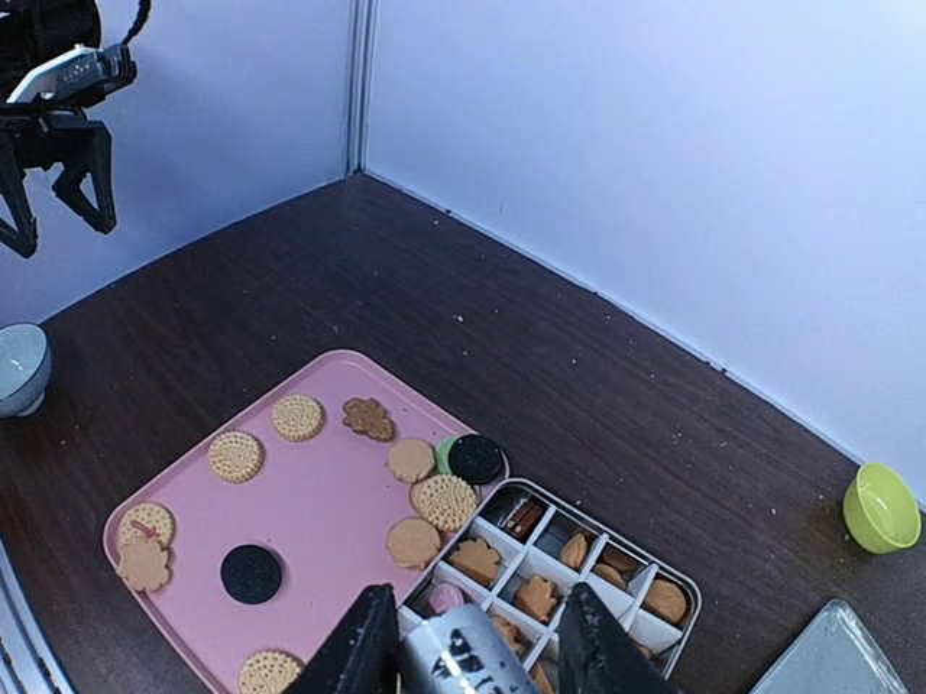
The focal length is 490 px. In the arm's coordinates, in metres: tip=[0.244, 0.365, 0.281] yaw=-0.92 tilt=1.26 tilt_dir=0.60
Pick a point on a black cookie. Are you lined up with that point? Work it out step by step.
Black cookie: pixel (252, 571)
Where the gripper would land, going straight down: below the picture
Gap right in the picture ≈ -0.130 m
Gap up in the picture ≈ 0.087 m
Picture right, in the arm's axes = (cos(yaw), sin(yaw)) = (cos(-0.92), sin(-0.92)) = (0.606, -0.796)
Picture up, in the arm's axes = (-sin(yaw), cos(yaw)) = (0.796, 0.606)
Move = gap right × picture right + gap up × picture up = -0.130 × (0.606, -0.796) + 0.087 × (0.796, 0.606) = (-0.010, 0.156) m
Goal = tip + move = (0.244, 0.365) + (-0.010, 0.156) = (0.234, 0.521) m
Distance to move = √((-0.010)² + 0.156²) = 0.156 m
Lined up (within 0.02 m)? 0.156 ≥ 0.02, so no
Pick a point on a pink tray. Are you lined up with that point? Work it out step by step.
Pink tray: pixel (323, 502)
Where the gripper would land, going straight down: below the picture
Gap right in the picture ≈ -0.086 m
Gap up in the picture ≈ 0.159 m
Picture right, in the arm's axes = (cos(yaw), sin(yaw)) = (cos(-0.92), sin(-0.92)) = (0.606, -0.796)
Picture up, in the arm's axes = (-sin(yaw), cos(yaw)) = (0.796, 0.606)
Move = gap right × picture right + gap up × picture up = -0.086 × (0.606, -0.796) + 0.159 × (0.796, 0.606) = (0.074, 0.165) m
Goal = tip + move = (0.244, 0.365) + (0.074, 0.165) = (0.318, 0.530) m
Distance to move = √(0.074² + 0.165²) = 0.181 m
Lined up (within 0.02 m)? 0.181 ≥ 0.02, so no
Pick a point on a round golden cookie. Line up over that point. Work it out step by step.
Round golden cookie: pixel (236, 451)
Where the gripper would land, going straight down: below the picture
Gap right in the picture ≈ -0.168 m
Gap up in the picture ≈ 0.190 m
Picture right, in the arm's axes = (cos(yaw), sin(yaw)) = (cos(-0.92), sin(-0.92)) = (0.606, -0.796)
Picture up, in the arm's axes = (-sin(yaw), cos(yaw)) = (0.796, 0.606)
Move = gap right × picture right + gap up × picture up = -0.168 × (0.606, -0.796) + 0.190 × (0.796, 0.606) = (0.049, 0.249) m
Goal = tip + move = (0.244, 0.365) + (0.049, 0.249) = (0.293, 0.614) m
Distance to move = √(0.049² + 0.249²) = 0.254 m
Lined up before moving (within 0.02 m)? 0.254 ≥ 0.02, so no
